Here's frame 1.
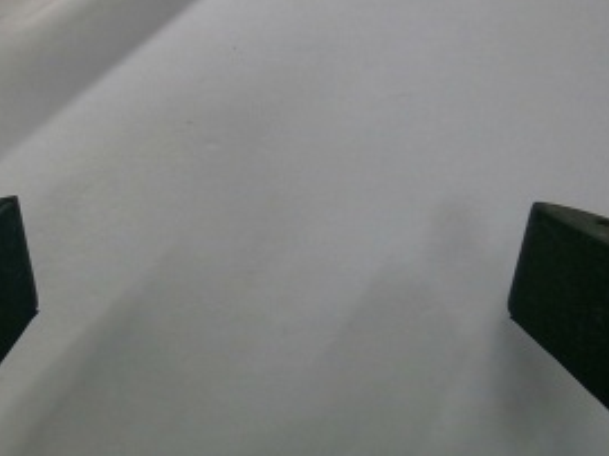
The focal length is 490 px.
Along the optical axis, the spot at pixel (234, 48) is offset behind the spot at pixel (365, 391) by 3.7 centimetres.
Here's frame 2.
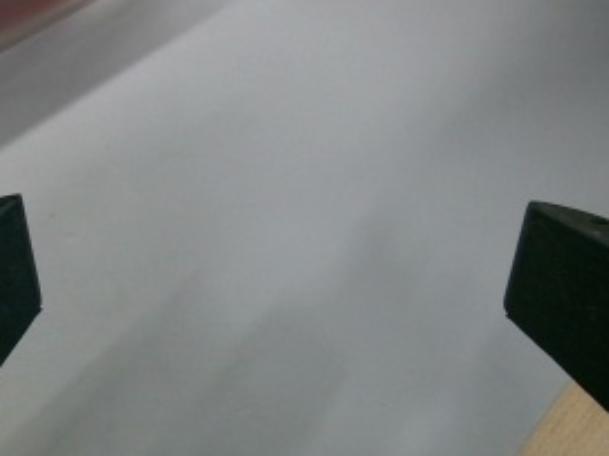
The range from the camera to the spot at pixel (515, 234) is 16.2 centimetres.
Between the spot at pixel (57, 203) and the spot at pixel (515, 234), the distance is 14.3 centimetres.
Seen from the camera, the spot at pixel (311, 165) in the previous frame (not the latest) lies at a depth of 13.1 centimetres.
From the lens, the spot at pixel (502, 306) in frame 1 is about 11.7 centimetres away.
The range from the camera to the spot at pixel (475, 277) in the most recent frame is 15.2 centimetres.
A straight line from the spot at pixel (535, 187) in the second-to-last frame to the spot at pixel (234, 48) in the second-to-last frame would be 9.1 centimetres long.
